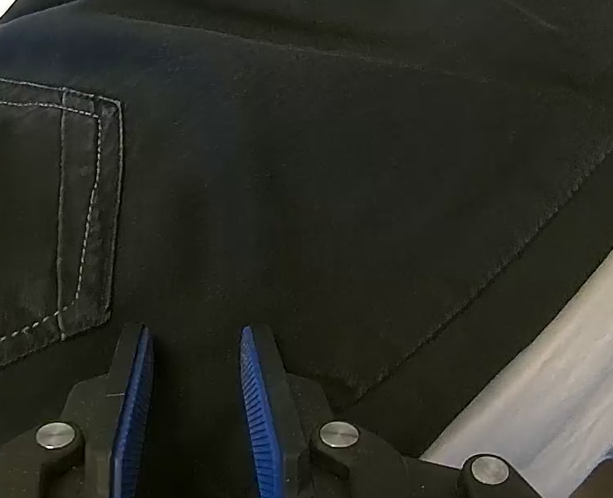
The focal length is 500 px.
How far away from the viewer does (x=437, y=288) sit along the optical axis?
13.8cm

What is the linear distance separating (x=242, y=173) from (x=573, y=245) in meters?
0.106

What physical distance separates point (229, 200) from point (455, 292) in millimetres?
68

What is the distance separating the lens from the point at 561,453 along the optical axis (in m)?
0.129

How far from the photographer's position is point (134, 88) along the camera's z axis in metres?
0.143

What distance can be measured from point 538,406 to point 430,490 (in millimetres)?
72

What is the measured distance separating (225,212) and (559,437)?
11.9cm

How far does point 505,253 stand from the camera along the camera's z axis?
143 millimetres

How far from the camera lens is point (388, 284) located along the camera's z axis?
5.40 inches

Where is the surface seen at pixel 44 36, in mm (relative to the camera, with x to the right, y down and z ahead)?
(-92, -77, 152)

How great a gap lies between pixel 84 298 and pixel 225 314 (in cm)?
3.7

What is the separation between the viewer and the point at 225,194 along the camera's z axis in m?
0.132

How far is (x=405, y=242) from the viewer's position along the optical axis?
142 millimetres

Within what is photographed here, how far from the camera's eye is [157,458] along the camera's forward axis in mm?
111

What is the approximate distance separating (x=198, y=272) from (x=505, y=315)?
0.087 m

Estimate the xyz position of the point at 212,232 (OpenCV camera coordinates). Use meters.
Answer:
(-0.024, -0.004, 0.130)

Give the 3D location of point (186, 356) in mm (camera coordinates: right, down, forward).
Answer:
(-29, 27, 121)

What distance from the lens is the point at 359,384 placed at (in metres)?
0.126
